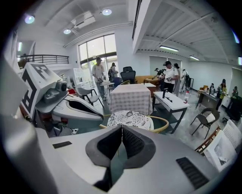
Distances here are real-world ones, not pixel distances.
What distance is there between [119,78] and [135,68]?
234.0 centimetres

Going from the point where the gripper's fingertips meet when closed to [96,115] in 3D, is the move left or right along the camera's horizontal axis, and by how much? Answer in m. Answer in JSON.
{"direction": "left", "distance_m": 0.047}

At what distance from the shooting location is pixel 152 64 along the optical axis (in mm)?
3646

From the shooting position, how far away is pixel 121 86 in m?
1.280

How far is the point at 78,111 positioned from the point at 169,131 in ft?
4.813

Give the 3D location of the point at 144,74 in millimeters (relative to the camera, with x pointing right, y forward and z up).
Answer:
(1705, 3966, 1763)

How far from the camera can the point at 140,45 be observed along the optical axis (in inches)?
102.61

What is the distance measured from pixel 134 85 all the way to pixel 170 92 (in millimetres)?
1618

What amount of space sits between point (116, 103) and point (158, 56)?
494.0 cm

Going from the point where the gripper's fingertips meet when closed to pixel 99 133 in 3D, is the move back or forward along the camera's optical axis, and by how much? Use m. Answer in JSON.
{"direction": "back", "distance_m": 0.039}

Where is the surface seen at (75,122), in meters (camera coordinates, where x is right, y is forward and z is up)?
(-0.078, 0.075, -0.042)

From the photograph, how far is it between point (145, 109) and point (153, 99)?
2.169 ft

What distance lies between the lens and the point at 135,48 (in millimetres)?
2634

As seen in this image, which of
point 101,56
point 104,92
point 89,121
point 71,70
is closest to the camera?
point 89,121

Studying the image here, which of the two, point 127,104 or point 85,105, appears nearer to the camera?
point 85,105

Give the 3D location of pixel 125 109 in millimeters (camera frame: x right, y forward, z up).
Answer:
(64, 976, -213)

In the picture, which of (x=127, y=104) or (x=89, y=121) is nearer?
(x=89, y=121)

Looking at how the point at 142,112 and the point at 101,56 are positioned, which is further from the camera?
the point at 101,56

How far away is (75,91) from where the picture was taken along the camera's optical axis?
49.75 inches

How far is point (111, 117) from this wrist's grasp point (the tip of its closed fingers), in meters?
0.510

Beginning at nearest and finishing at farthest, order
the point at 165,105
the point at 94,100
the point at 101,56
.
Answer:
the point at 165,105, the point at 94,100, the point at 101,56

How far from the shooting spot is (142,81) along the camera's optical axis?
160.83 inches

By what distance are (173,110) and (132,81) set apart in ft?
4.961

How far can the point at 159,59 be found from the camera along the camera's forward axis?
342.7cm

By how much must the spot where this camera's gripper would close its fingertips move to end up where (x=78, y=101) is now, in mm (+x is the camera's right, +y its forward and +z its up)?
(-96, 10, 44)

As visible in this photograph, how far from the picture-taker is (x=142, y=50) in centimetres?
330.4

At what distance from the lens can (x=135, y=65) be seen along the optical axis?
3.798 m
